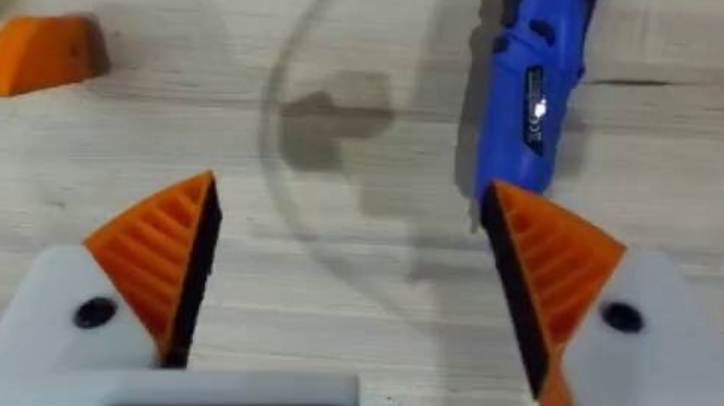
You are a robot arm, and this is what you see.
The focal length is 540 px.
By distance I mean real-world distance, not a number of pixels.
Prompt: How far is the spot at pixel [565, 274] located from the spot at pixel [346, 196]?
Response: 24.9 cm

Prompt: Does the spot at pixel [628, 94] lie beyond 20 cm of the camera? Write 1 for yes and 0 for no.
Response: 1

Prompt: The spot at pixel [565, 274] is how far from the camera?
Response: 12.6 cm

